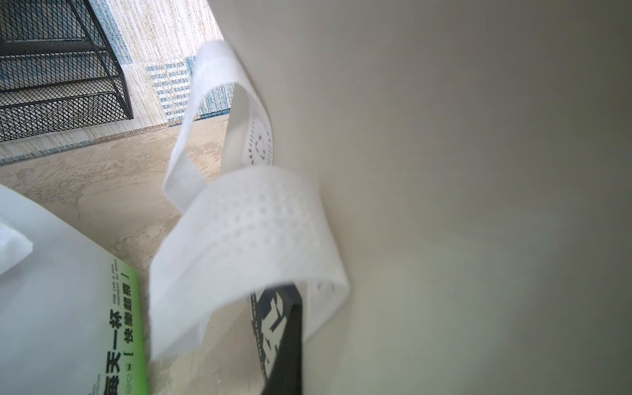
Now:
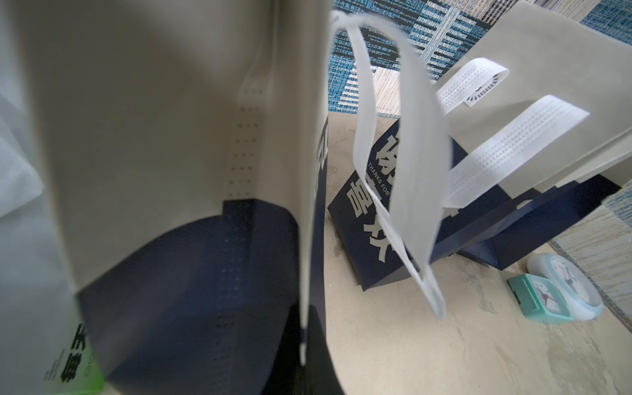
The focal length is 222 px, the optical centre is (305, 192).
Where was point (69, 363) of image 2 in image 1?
[109, 384]
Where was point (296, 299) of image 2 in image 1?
moved
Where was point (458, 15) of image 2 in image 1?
out of view
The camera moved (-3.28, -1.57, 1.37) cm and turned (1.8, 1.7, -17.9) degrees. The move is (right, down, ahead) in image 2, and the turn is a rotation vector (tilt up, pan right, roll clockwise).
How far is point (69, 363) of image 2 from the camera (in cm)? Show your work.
In image 1: (109, 384)
Lens distortion: small, but non-square pixels can throw off triangulation
Depth ≈ 13.6 cm
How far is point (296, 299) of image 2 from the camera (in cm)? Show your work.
In image 1: it moved, so can't triangulate
Depth ≈ 9.7 cm
